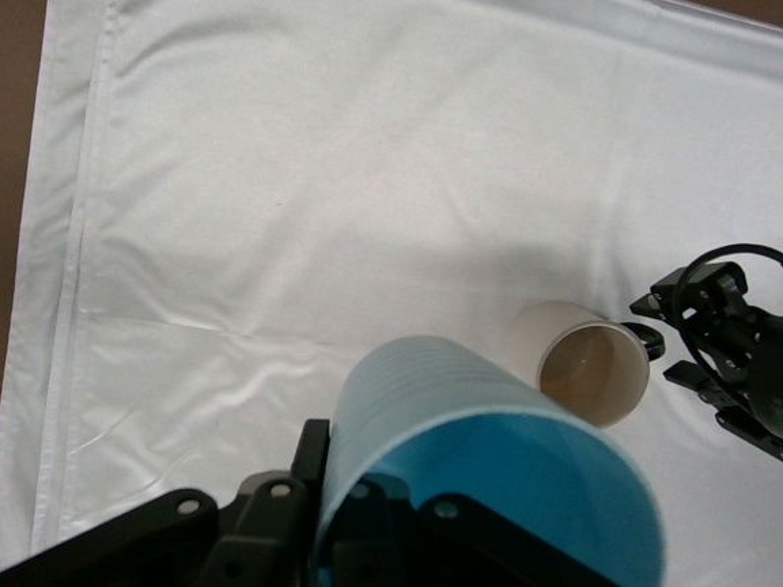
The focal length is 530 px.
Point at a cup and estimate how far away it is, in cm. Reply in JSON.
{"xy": [586, 362], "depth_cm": 48.5}
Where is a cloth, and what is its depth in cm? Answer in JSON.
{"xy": [317, 148], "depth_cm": 45.5}
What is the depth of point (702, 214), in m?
0.489
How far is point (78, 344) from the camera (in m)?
0.468
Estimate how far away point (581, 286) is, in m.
0.493
